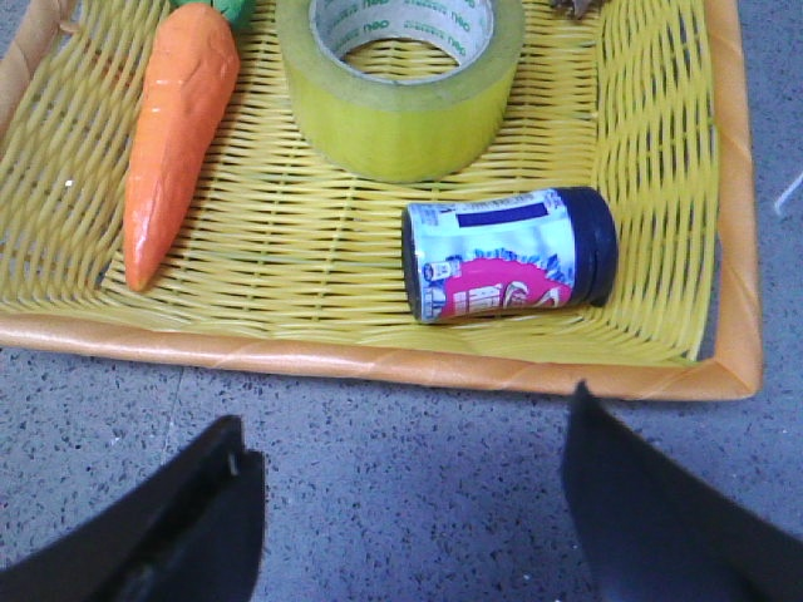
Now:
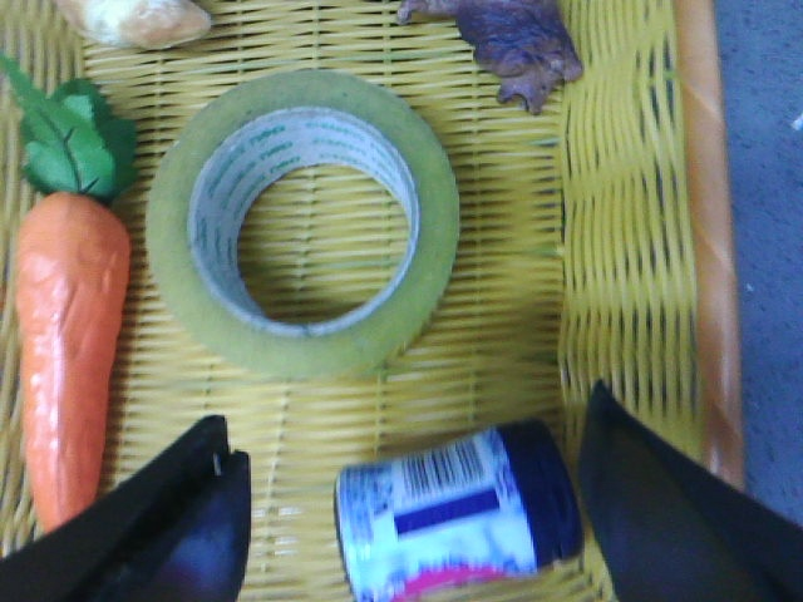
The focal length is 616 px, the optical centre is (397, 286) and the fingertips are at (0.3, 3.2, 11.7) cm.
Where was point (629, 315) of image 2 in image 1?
[655, 126]
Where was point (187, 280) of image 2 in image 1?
[304, 40]
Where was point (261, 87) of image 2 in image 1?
out of view
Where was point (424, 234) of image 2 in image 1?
[496, 34]
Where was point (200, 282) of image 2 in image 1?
[314, 43]
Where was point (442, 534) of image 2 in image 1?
[497, 228]
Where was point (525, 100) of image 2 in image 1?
[572, 5]
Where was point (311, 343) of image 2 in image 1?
[400, 89]
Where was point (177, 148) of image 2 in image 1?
out of view
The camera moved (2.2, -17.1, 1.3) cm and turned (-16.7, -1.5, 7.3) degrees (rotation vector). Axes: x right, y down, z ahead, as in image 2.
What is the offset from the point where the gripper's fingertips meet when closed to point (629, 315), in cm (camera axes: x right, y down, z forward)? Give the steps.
In image 1: (655, 126)
Lens distortion: small
With the camera's turn undone = (655, 126) rotated by (16.7, 1.5, -7.3) degrees = (674, -131)
Shift in y = -131 - 315 = -446 px
Pixels from centre = -131 - 286 = -417 px
Depth = (focal length * move down - pixels from centre * move ahead) / shift = (616 * (-17.1) - (-417) * 1.3) / (-446) = (-10533.6 - (-542.1)) / (-446) = -9991.5 / (-446) = 22.4 cm
Right of the camera = (x - centre x) * depth / focal length = (629 - 397) * 22.4 / 616 = 8.4 cm
Down from the camera = (y - centre y) * depth / focal length = (315 - 286) * 22.4 / 616 = 1.1 cm
Offset = (right, down, depth) - fingertips = (8.4, 1.1, 22.4) - (0.3, 3.2, 11.7) = (8.1, -2.1, 10.7) cm
Would the fingertips close on that exact spot? no
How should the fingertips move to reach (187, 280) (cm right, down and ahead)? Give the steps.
In image 1: (304, 40)
Lens distortion: small
With the camera's turn undone = (304, 40) rotated by (16.7, 1.5, -7.3) degrees = (257, -184)
Shift in y = -184 - 280 = -464 px
Pixels from centre = -184 - 286 = -470 px
Depth = (focal length * move down - pixels from centre * move ahead) / shift = (616 * (-17.1) - (-470) * 1.3) / (-464) = (-10533.6 - (-611)) / (-464) = -9922.6 / (-464) = 21.4 cm
Right of the camera = (x - centre x) * depth / focal length = (187 - 397) * 21.4 / 616 = -7.3 cm
Down from the camera = (y - centre y) * depth / focal length = (280 - 286) * 21.4 / 616 = -0.2 cm
Offset = (right, down, depth) - fingertips = (-7.3, -0.2, 21.4) - (0.3, 3.2, 11.7) = (-7.6, -3.4, 9.7) cm
Would the fingertips close on that exact spot? no
